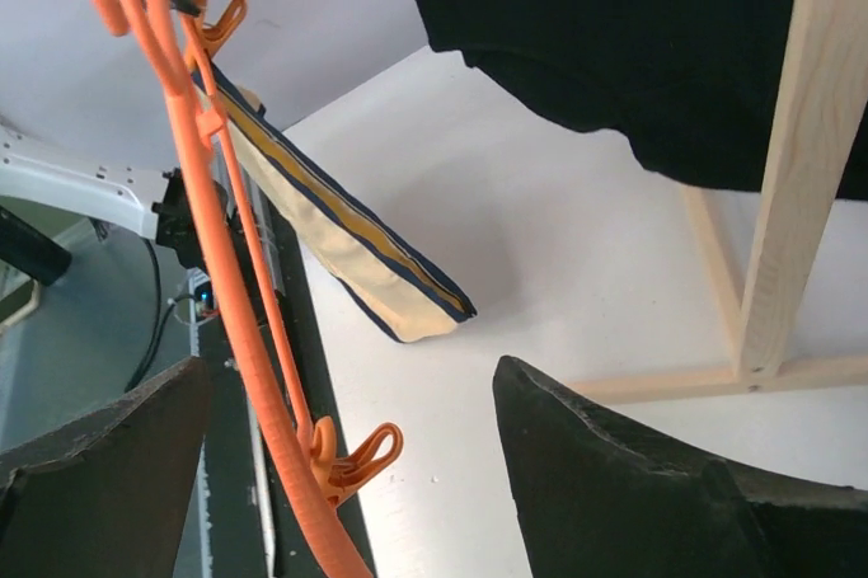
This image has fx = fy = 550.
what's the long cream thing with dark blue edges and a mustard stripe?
it looks like a zippered fabric pouch, maybe a pencil case.
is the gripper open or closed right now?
it's open
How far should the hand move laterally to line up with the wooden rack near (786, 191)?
Around 7.0 inches to the right.
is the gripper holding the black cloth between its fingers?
no, the black cloth is over by the wooden frame, not between the fingers.
